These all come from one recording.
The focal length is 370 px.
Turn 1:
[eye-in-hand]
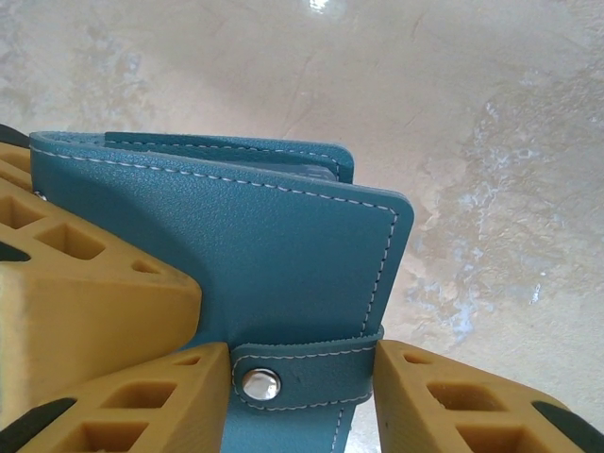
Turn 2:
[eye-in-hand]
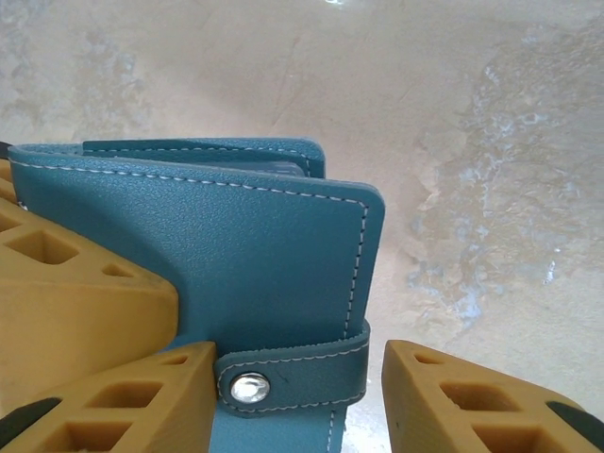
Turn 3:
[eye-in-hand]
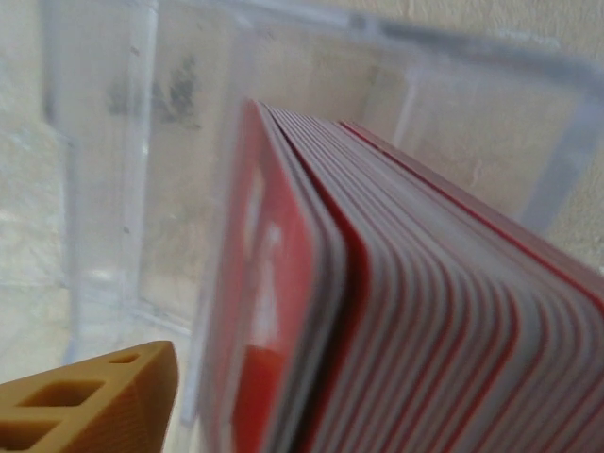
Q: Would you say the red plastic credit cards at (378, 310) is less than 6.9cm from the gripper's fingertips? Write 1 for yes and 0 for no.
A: 1
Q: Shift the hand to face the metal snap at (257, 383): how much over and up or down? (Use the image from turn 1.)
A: Slide 1.1cm left and 0.1cm down.
